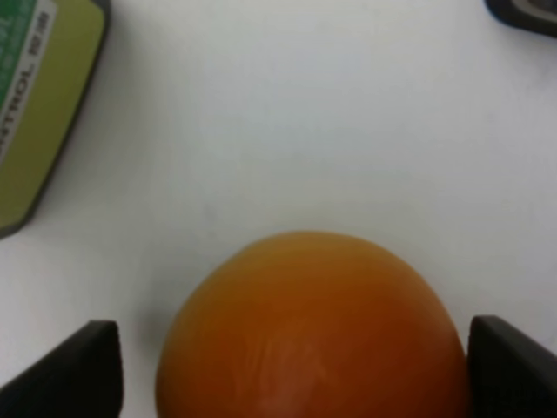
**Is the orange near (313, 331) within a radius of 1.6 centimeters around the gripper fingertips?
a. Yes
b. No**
b.

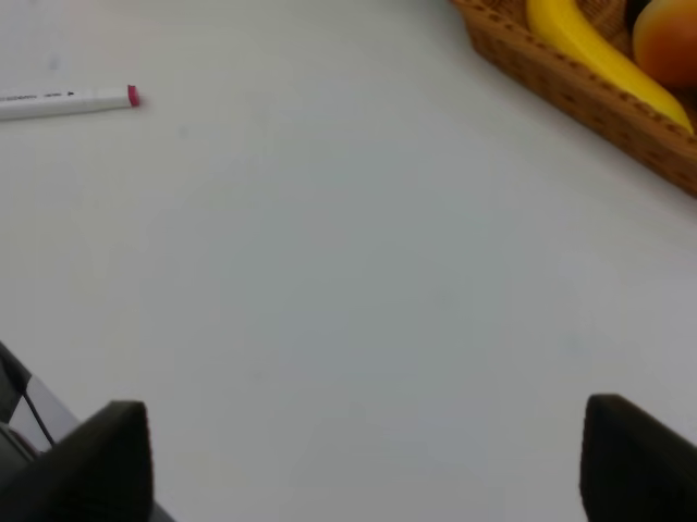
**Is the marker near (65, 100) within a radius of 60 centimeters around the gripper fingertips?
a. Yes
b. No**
a.

